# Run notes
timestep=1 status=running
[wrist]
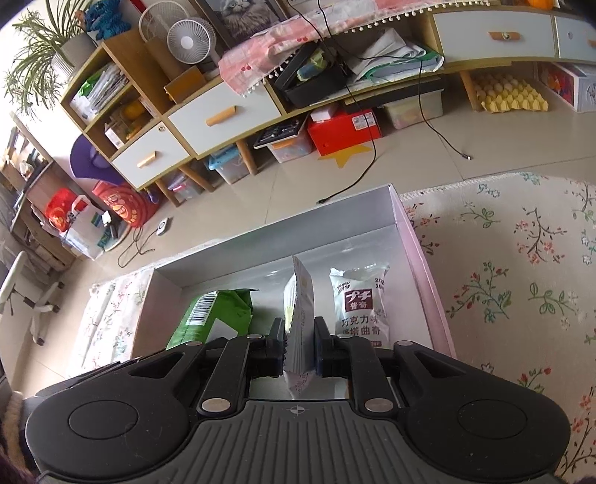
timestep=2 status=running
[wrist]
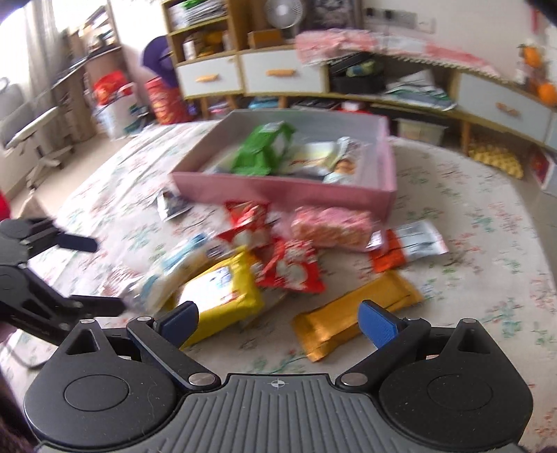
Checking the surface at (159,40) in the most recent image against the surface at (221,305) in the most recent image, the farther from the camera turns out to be the surface at (159,40) in the most recent image.
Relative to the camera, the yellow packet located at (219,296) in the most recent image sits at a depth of 18.3 centimetres.
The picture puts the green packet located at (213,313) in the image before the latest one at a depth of 19.0 centimetres.
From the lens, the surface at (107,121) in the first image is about 86.9 centimetres away.
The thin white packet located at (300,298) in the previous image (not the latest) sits 12.0 centimetres from the camera.
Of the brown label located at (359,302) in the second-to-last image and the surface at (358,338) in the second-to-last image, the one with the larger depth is the brown label located at (359,302) in the second-to-last image.
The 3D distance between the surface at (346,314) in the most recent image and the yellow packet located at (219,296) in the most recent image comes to 9.4 centimetres.
